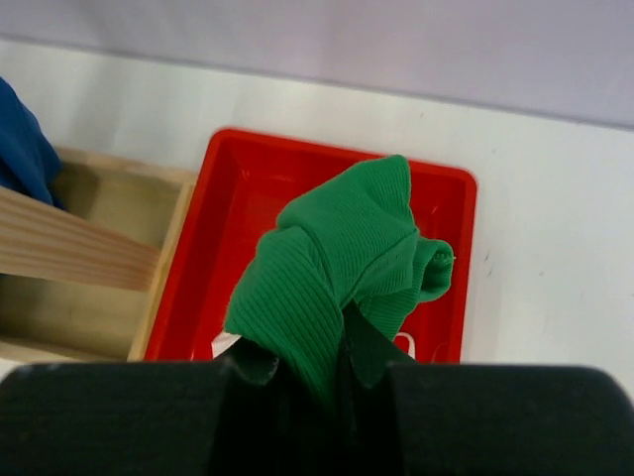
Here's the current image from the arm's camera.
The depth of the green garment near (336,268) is 11.1 cm.
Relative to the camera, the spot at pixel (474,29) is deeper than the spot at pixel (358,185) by 27.5 cm.
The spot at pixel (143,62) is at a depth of 53.4 cm.
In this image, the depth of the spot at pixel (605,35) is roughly 38.0 cm.
